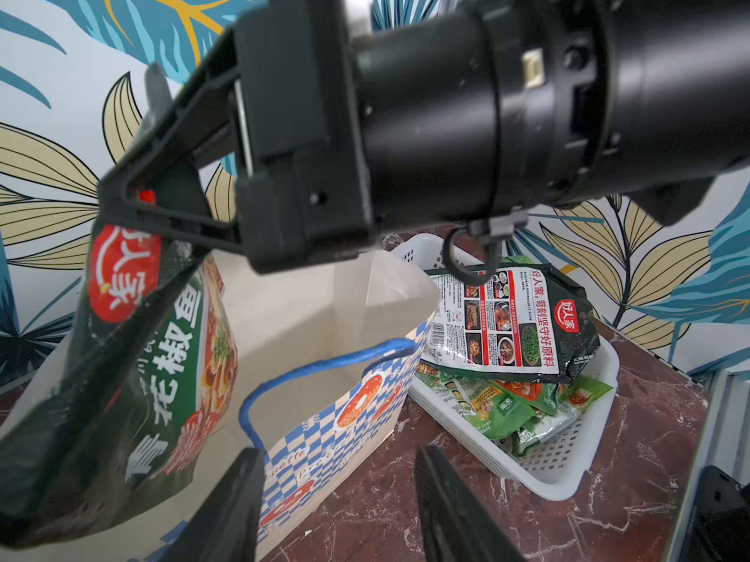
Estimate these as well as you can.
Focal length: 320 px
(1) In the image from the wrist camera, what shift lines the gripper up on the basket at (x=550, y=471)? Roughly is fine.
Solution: Translate 24 cm right and 26 cm down.
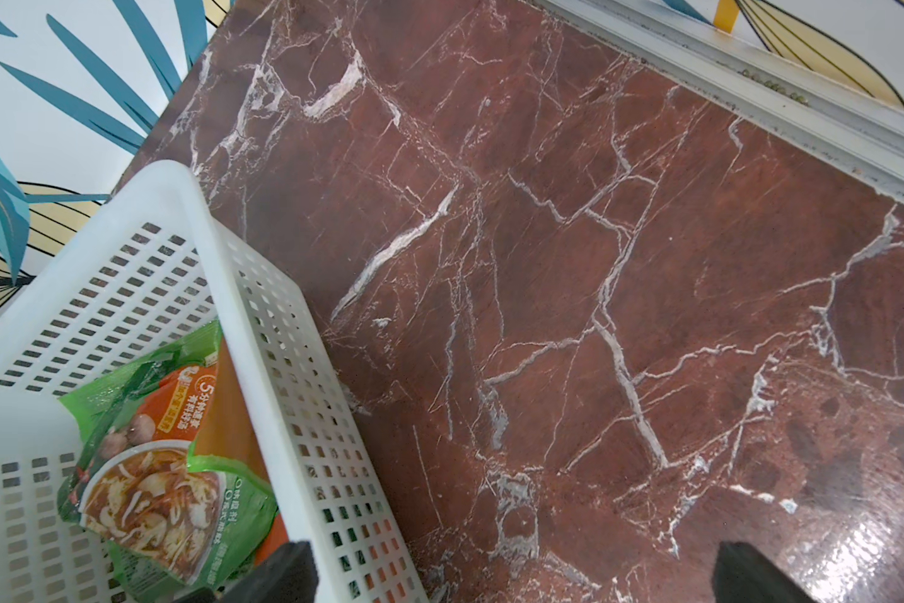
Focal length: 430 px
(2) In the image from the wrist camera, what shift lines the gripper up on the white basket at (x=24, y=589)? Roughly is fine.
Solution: Translate 30 cm left and 17 cm down.
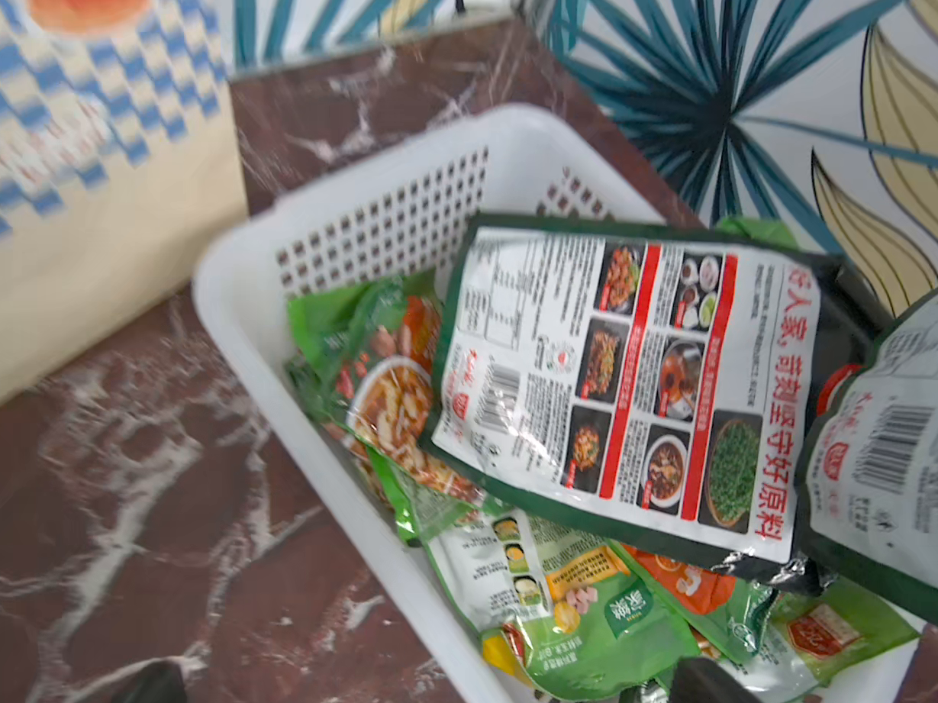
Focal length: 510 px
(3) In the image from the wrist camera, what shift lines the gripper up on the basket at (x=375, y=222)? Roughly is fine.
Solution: Translate 3 cm left and 3 cm up.
